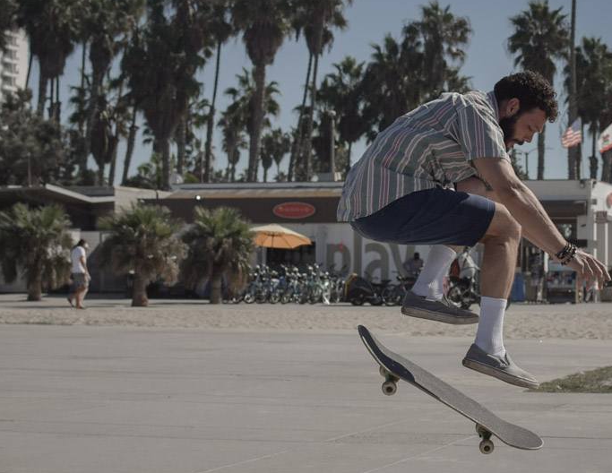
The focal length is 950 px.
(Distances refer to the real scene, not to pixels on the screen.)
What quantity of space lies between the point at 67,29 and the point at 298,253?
30.7 meters

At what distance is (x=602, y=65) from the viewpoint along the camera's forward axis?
56111 millimetres

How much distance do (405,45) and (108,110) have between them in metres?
21.1

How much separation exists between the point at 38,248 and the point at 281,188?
44.2ft

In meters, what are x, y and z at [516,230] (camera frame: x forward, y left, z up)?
(4.44, -0.97, 0.03)

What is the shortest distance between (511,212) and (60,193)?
32930 millimetres

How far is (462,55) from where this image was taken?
182ft

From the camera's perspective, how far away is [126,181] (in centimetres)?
7030

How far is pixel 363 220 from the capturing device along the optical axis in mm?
4446

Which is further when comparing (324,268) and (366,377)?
(324,268)

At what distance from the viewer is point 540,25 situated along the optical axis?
175 feet

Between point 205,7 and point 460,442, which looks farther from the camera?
point 205,7

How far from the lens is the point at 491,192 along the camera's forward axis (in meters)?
4.73

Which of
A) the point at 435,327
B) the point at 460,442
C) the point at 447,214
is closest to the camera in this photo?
the point at 447,214

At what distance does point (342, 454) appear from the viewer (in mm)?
5769

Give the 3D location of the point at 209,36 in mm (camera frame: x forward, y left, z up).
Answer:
(55469, 5596, 11548)

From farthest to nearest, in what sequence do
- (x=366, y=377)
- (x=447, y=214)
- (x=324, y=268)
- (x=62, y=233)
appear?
(x=324, y=268)
(x=62, y=233)
(x=366, y=377)
(x=447, y=214)

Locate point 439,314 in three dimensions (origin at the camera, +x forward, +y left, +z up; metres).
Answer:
(4.73, -0.66, -0.39)

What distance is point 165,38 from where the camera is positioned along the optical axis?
53.1m

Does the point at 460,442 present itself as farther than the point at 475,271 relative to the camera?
No

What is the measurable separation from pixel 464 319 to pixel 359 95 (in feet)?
188

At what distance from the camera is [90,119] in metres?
62.2

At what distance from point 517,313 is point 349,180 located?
69.2ft
